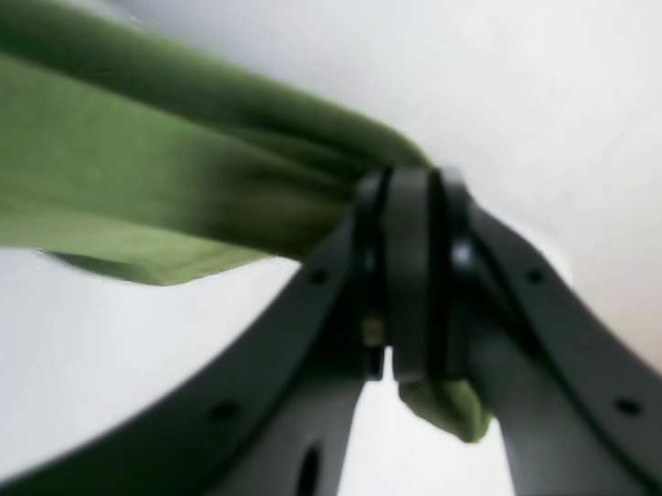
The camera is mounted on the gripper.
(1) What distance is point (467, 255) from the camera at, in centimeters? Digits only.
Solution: 9.0
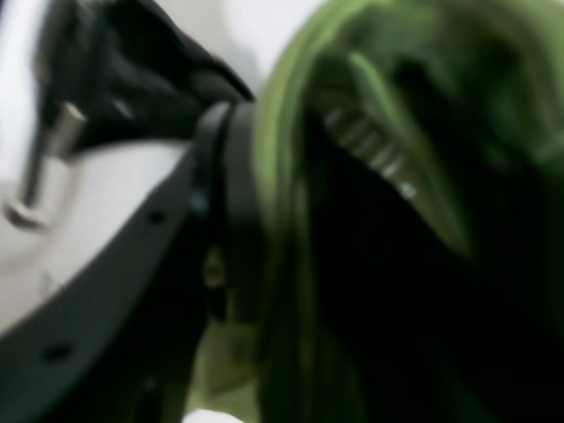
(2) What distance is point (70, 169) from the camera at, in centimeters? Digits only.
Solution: 29.6
